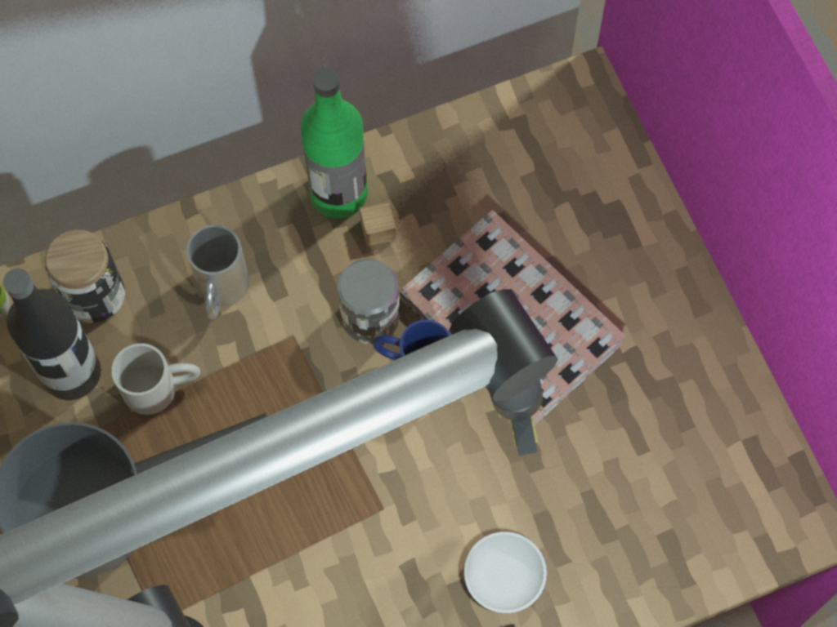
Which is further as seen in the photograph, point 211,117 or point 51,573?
point 211,117

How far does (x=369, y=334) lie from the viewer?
6.850 ft

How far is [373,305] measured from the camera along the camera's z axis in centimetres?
202.5

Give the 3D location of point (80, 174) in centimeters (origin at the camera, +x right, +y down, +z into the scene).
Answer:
(-45.5, -18.8, 225.0)

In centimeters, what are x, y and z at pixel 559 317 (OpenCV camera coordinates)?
(17.8, 0.6, 210.7)

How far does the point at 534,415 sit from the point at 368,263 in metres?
0.279

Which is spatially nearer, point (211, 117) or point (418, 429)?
point (418, 429)

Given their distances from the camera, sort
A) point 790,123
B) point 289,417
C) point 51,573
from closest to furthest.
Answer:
point 51,573
point 289,417
point 790,123

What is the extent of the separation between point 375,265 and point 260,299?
0.614 ft

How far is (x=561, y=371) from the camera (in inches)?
81.92

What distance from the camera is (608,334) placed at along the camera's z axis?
2098 millimetres

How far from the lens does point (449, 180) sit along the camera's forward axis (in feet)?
7.245

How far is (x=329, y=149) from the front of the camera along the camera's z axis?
6.599 feet

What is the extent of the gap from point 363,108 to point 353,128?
39.8cm

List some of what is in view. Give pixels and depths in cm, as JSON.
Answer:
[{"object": "mug", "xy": [148, 378], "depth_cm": 210.3}]

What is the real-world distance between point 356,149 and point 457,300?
235 mm

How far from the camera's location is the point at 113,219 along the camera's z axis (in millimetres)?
2400

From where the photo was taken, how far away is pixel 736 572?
6.609 ft
